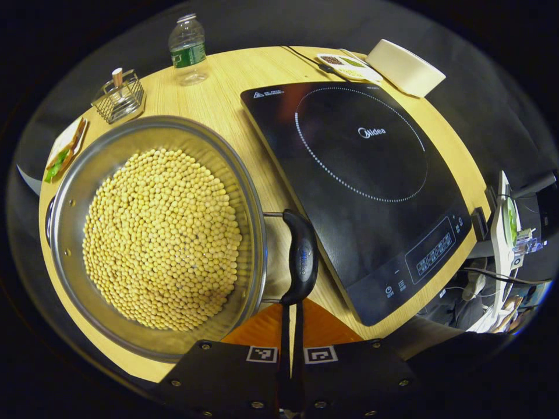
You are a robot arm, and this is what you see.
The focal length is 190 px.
<question>What is the distance between the camera and the induction cooktop @ <362, 174> in centimeters?</question>
<answer>16.8 centimetres</answer>
<question>Report the depth value at the spot at pixel <255, 300>. Measure in centimeters.</question>
<answer>11.6 centimetres</answer>
<question>What's the distance from my viewpoint to the spot at pixel <435, 249> in centimeters?</question>
<answer>15.5 centimetres</answer>
<question>Let me know whether the spot at pixel <308, 192> is farther from the camera than 6 centimetres. True or false?</question>
<answer>true</answer>
<question>In this image, is the spot at pixel <424, 248> over 7 centimetres away from the camera? True or false?</question>
<answer>true</answer>
<question>If I drew a straight line from the induction cooktop @ <362, 174> to the spot at pixel <424, 248>, how long would it be in centimeters?</question>
<answer>11.8 centimetres</answer>
